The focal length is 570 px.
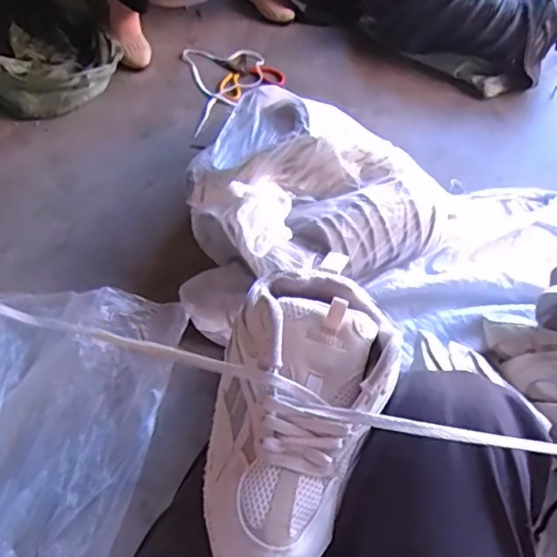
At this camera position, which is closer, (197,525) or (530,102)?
(197,525)

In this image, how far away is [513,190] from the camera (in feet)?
4.037

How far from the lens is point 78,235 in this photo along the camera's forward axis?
1141 millimetres

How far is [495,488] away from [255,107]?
2.842ft

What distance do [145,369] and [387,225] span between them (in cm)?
47.6

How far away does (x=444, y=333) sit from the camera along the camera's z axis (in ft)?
3.294

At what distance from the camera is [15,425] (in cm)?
89.5

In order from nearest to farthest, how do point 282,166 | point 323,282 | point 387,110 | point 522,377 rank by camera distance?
point 323,282
point 522,377
point 282,166
point 387,110

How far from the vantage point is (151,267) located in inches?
43.38

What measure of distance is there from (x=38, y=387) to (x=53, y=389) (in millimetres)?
32

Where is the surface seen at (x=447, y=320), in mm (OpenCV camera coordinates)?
(304, 75, 1019)

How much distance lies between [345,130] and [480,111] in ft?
1.623

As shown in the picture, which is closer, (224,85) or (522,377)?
(522,377)

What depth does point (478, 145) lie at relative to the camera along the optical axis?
1332 millimetres

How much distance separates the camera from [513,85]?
136.0 centimetres

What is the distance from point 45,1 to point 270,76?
598 millimetres

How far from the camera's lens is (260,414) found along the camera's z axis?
1.242 ft

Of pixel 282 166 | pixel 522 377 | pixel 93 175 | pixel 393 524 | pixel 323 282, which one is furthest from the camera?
pixel 93 175

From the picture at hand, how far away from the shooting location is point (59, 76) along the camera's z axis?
4.506ft

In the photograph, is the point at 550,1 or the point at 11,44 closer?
the point at 550,1

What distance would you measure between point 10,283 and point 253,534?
0.900 metres

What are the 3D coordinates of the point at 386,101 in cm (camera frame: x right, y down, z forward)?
(26.4, -43.3, 139.5)

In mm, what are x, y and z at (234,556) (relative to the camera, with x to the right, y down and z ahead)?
(-28, 176, 361)
